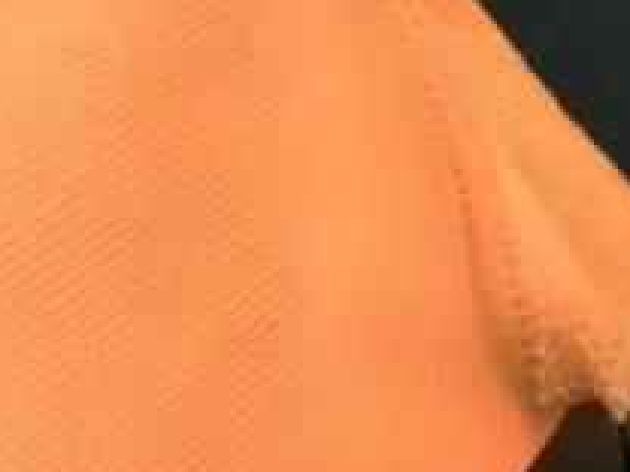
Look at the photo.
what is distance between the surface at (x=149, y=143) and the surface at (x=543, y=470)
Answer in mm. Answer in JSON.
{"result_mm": 80}
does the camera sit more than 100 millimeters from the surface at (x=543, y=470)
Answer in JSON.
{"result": false}
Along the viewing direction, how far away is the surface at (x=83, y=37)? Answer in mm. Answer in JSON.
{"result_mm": 147}
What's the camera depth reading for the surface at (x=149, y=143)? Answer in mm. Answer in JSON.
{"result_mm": 144}
